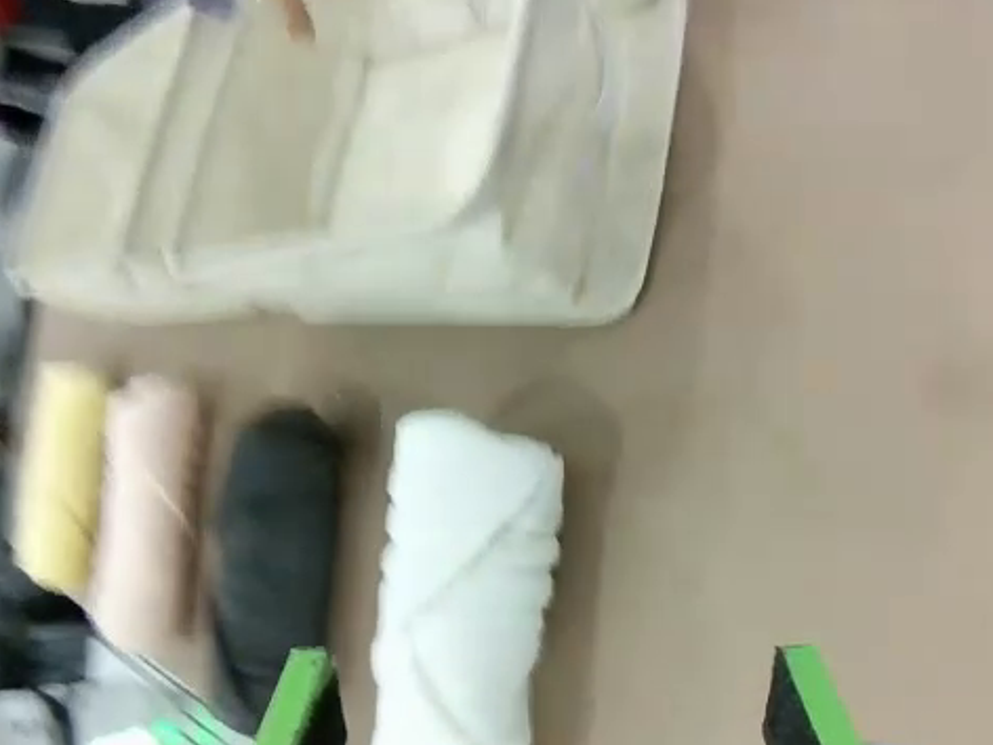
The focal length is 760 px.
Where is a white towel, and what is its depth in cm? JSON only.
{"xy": [459, 619], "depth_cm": 34.3}
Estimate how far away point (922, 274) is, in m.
0.308
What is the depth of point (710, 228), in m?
0.362
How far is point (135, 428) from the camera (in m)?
0.517
